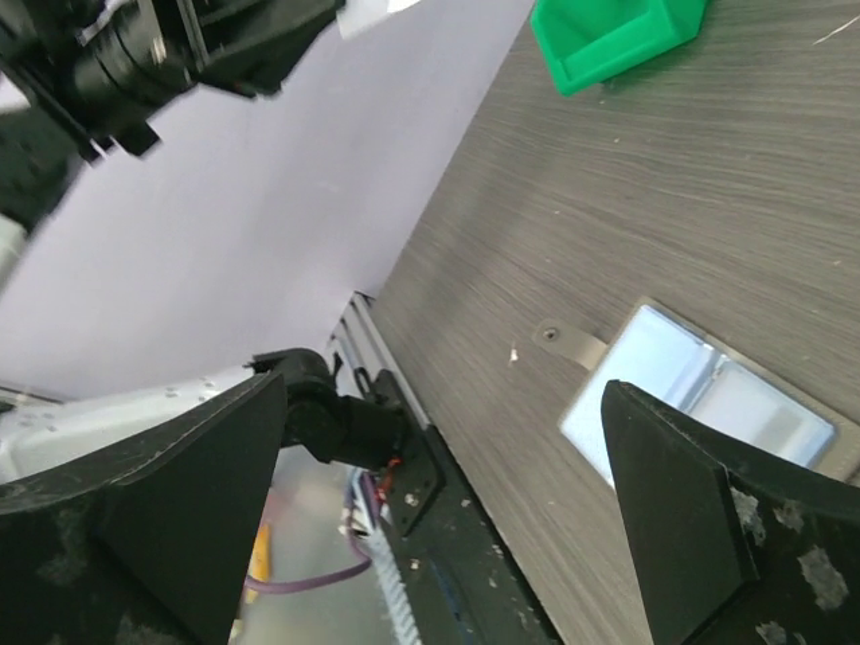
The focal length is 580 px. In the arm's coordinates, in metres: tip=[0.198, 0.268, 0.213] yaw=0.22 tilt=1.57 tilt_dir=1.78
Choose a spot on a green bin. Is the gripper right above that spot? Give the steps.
Green bin: pixel (637, 39)
Spot straight below the gripper: (823, 549)
Gap right in the picture: about 0.033 m (measured parallel to the ground, though from here the point appears left of the landing spot)
Gap up in the picture: about 0.341 m
Picture right, in the arm's axes = (cos(yaw), sin(yaw)) = (cos(0.22), sin(0.22)) = (0.976, 0.218)
Picture up, in the arm's axes = (-sin(yaw), cos(yaw)) = (-0.218, 0.976)
Move = gap right * picture right + gap up * picture up = 0.033 * (0.976, 0.218) + 0.341 * (-0.218, 0.976) = (-0.042, 0.340) m
Target = tip + move = (0.198, 0.268) + (-0.042, 0.340) = (0.156, 0.608) m
Length of the move = sqrt((-0.042)^2 + 0.340^2) = 0.343 m
Lined up (within 0.02 m)? 0.343 >= 0.02, so no
